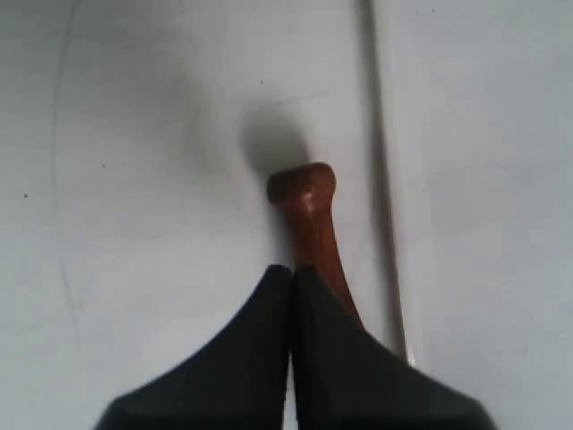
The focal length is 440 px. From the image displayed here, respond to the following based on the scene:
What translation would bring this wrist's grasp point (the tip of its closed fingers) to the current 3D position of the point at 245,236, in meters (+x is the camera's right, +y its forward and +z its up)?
(-0.016, 0.041, 0.019)

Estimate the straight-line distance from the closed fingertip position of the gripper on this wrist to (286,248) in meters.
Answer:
0.05

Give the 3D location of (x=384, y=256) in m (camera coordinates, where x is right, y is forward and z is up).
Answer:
(0.038, 0.171, -0.023)

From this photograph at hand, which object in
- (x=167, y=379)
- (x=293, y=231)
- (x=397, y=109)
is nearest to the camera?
(x=167, y=379)

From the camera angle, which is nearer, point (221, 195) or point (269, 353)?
point (269, 353)

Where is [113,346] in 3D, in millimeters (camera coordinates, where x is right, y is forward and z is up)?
(-59, 153, -51)

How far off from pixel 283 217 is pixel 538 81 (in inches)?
4.79

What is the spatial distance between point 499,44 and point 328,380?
16.6 cm

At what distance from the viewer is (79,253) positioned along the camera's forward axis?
0.15m

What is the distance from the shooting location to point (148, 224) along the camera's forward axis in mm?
156

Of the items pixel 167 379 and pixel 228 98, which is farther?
pixel 228 98

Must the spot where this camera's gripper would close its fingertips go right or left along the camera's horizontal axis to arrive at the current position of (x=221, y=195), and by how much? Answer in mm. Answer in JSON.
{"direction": "left", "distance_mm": 25}

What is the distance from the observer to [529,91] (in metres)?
0.18

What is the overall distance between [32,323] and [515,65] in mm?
204

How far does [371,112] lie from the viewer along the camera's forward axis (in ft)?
0.56

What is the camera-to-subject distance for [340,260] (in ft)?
0.51

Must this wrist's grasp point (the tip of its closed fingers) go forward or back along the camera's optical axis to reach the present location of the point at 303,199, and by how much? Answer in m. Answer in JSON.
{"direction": "forward", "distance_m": 0.023}

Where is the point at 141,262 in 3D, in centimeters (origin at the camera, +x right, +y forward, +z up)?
(-5.0, 15.5, -2.3)

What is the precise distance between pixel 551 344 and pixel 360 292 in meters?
0.09

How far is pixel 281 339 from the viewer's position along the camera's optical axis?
8.0cm

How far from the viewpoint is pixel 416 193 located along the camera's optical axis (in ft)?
0.57

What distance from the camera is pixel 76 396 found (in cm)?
15.1

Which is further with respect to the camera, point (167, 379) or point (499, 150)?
point (499, 150)

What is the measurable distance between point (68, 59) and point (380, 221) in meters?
0.12

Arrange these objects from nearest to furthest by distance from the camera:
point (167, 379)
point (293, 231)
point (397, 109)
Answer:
point (167, 379), point (293, 231), point (397, 109)

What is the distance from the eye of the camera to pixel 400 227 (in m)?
0.17
